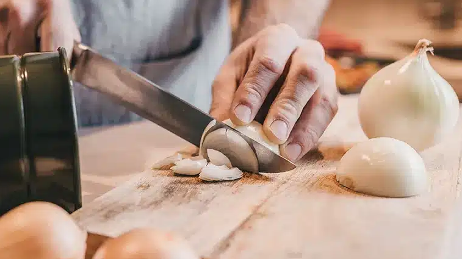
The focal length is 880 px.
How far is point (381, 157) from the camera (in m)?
0.570
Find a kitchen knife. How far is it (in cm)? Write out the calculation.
Pixel: (157, 104)
Opposite edges: (72, 58), (289, 170)
Size in pixels = sqrt((289 - 72)^2 + (170 - 58)^2) = 244 px
Physical size ≈ 17.2 cm
Depth = focal length * physical size / size in pixels = 880 * 17.2 / 244 = 62.0 cm
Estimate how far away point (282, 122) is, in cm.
64.0
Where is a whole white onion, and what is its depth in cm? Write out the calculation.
Pixel: (409, 102)
Opposite edges: (358, 105), (456, 98)
Size in pixels = sqrt((456 - 358)^2 + (105 - 98)^2) = 98 px
Physical size ≈ 7.2 cm
Depth = focal length * physical size / size in pixels = 880 * 7.2 / 98 = 64.7 cm
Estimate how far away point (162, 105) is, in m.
0.619
